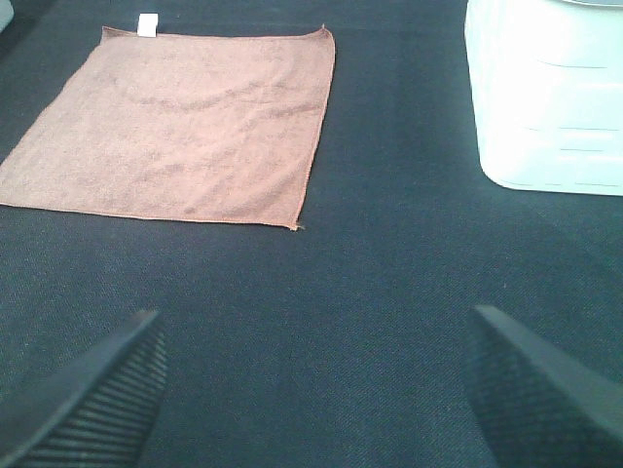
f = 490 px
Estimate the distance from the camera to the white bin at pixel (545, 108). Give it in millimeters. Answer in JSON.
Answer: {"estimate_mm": 388}
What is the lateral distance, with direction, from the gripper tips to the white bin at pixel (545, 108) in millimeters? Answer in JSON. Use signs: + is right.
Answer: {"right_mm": 190}
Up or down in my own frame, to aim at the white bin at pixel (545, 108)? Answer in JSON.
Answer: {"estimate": "up"}
